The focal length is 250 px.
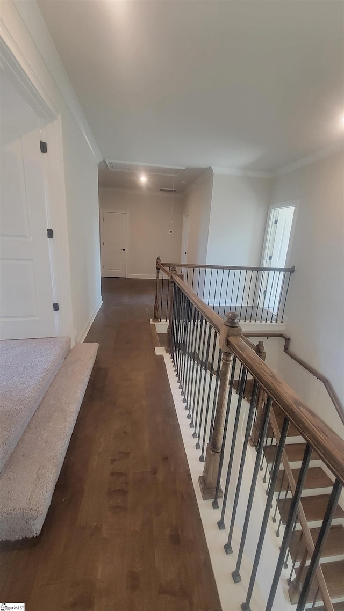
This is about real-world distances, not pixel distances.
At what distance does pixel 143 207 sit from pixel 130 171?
6.55ft

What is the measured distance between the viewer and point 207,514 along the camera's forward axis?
1.20 m

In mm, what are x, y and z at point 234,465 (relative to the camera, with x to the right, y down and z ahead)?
(580, 1482, 2285)

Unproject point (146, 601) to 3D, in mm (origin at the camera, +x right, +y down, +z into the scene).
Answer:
(-95, 1098, 914)

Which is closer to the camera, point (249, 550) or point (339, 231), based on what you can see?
point (249, 550)

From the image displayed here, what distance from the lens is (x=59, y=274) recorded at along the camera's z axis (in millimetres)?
2201

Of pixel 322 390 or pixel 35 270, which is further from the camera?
pixel 322 390

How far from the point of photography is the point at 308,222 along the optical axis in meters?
3.70

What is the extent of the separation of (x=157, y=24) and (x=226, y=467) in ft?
10.9

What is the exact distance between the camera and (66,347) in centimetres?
221

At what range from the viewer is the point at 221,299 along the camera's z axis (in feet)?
16.4

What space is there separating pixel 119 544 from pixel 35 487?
17.5 inches

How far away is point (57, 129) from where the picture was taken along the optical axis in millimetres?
1966

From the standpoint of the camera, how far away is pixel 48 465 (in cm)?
121

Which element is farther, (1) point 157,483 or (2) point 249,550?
(2) point 249,550

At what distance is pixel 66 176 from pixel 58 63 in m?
0.78

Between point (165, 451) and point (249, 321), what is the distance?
3092mm

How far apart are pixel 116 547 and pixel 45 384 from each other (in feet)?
3.32

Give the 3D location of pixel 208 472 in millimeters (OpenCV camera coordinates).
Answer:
(189, 859, 1265)

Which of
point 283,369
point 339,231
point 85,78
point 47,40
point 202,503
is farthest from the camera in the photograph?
point 283,369

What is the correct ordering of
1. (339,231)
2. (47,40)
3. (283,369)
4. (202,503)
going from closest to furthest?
(202,503)
(47,40)
(339,231)
(283,369)

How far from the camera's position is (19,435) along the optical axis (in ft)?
4.30

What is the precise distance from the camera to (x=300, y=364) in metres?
3.77
